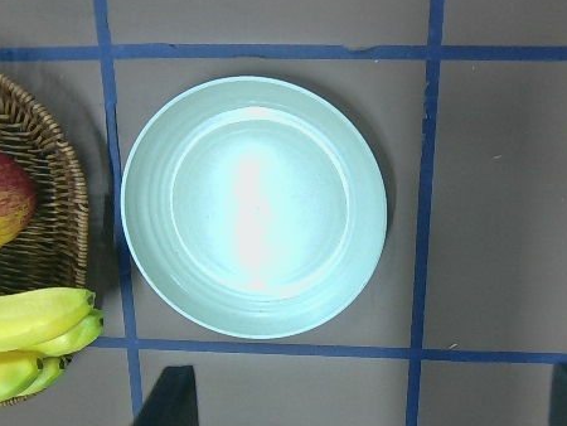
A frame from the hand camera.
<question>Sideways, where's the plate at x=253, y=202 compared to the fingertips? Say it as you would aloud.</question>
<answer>Left: eight centimetres.</answer>
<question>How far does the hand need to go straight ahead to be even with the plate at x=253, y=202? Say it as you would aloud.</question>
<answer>Thirty centimetres.</answer>
